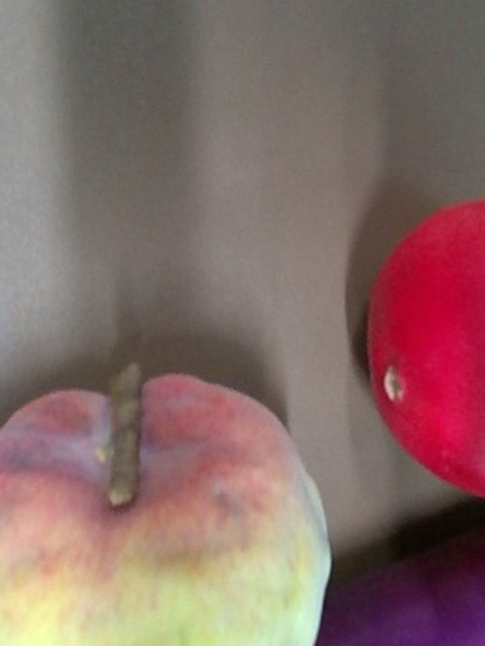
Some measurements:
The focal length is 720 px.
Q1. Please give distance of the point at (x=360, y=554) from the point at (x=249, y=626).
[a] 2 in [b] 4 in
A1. b

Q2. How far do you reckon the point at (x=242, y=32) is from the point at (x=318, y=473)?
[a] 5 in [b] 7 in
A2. a

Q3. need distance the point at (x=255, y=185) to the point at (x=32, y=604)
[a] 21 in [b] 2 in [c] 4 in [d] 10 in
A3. c

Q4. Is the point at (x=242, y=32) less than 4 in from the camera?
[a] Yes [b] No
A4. b

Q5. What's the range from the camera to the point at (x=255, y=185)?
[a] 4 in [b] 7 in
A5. b

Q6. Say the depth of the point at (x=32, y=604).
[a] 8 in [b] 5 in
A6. b

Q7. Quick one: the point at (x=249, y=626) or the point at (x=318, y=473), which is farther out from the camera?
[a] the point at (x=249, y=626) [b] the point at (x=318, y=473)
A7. b

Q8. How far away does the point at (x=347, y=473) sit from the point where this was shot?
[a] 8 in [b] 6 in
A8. a

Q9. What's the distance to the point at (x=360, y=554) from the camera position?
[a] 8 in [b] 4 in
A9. a

